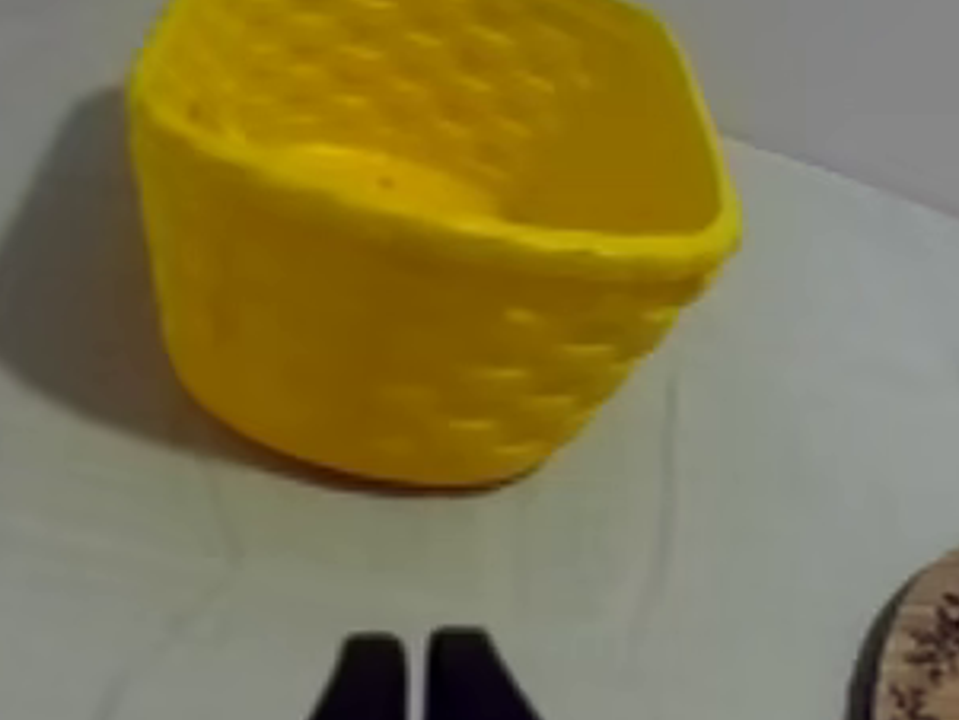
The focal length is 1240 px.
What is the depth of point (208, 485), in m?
0.399
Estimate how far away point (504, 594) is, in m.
0.395
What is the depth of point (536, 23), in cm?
51.1
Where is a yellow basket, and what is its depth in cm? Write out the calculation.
Pixel: (371, 307)
Edges: (133, 96), (674, 312)
Span in pixels = sqrt((674 - 133)**2 + (312 - 96)**2) = 583 px
Physical span ~ 17.7 cm
Distance = focal length * physical span / span in pixels = 1240 * 17.7 / 583 = 37.6 cm
